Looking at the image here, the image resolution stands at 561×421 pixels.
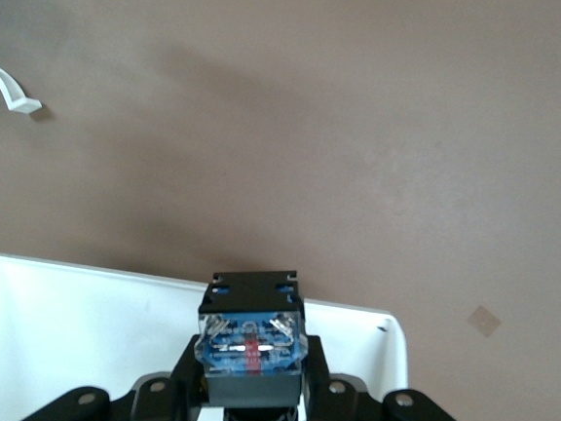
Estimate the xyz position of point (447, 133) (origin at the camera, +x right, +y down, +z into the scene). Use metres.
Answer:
(0.182, -0.083, 0.409)

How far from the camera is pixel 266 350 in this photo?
12.5 centimetres

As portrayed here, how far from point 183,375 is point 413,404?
0.073 meters

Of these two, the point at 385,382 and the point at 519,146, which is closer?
the point at 385,382

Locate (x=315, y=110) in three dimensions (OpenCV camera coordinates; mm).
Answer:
(39, -112, 425)

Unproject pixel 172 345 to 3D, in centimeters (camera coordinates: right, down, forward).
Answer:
(-6.8, 8.6, 23.8)

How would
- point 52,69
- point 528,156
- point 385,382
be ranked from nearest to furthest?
point 385,382, point 528,156, point 52,69

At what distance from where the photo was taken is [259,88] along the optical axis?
43.2 centimetres

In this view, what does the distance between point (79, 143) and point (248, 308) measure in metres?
0.421

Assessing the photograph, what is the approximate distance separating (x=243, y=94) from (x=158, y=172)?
13.6 centimetres

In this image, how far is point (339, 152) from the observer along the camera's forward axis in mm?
423

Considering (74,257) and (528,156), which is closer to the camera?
(528,156)

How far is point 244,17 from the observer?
433 mm

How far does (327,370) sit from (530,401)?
40.8 centimetres

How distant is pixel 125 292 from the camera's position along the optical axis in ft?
0.762

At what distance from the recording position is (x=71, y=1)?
45.7cm

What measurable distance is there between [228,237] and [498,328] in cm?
31.7

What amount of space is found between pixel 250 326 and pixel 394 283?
0.326 m

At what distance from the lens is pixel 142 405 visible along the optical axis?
0.349ft

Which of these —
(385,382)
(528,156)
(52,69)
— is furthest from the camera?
(52,69)

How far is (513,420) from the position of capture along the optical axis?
40.5 centimetres

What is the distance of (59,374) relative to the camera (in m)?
0.252

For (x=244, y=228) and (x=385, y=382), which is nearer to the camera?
(x=385, y=382)
